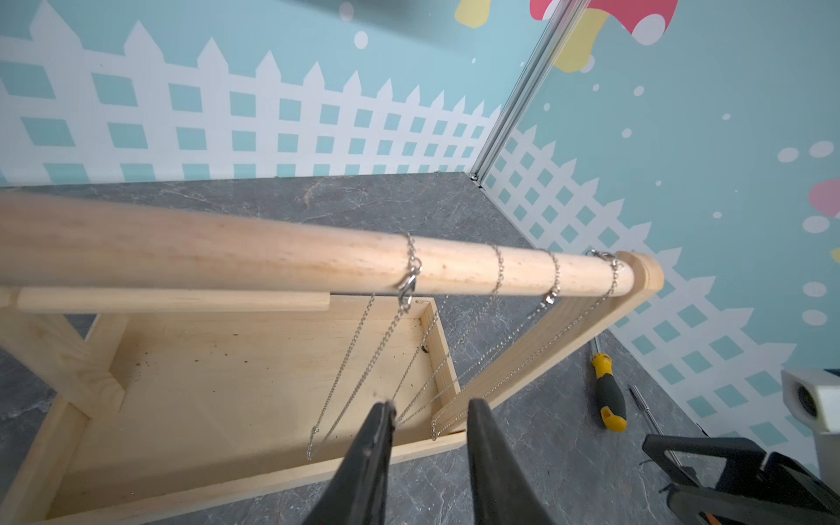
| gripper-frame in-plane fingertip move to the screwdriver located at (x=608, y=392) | 10.0 in to the right, then 10.0 in down. |
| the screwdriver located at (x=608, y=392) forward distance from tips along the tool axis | 8.6 in. |
